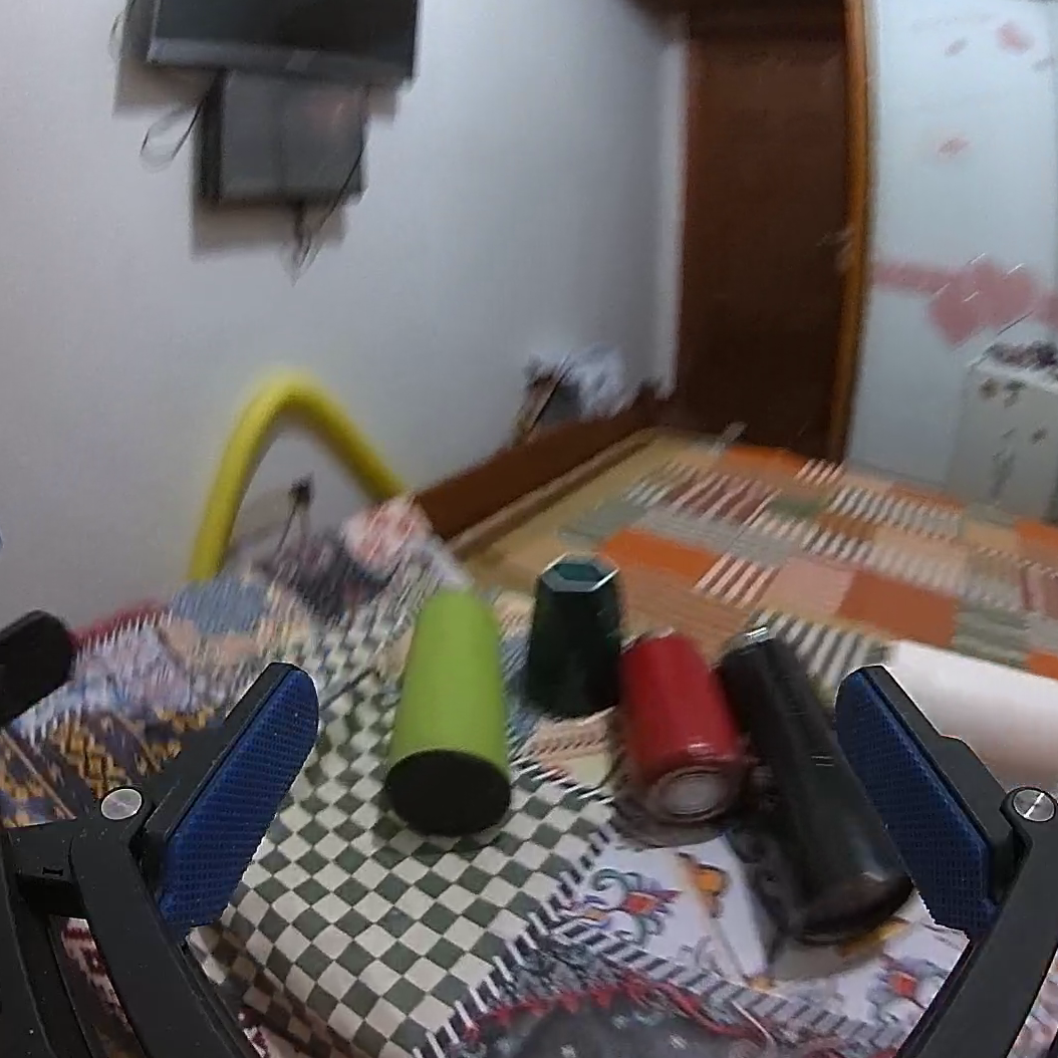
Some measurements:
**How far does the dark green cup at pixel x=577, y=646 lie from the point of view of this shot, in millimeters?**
383 millimeters

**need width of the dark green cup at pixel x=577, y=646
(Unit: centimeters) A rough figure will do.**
6 centimeters

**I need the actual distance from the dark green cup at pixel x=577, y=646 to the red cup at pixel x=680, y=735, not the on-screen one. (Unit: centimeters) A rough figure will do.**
10 centimeters

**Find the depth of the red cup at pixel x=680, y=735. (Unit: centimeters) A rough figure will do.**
30 centimeters

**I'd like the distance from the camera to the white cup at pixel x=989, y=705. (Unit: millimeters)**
268 millimeters

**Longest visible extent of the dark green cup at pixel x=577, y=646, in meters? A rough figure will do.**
0.11 meters

